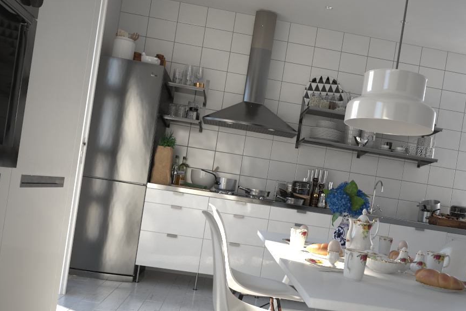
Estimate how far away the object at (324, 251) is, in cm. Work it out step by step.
Edge pixels: (306, 246), (343, 252)
Physical size ≈ 15.9 cm
Size in pixels = sqrt((343 - 306)^2 + (252 - 246)^2) = 37 px
Focal length ≈ 480 px
Depth = focal length * physical size / size in pixels = 480 * 15.9 / 37 = 206.3 cm
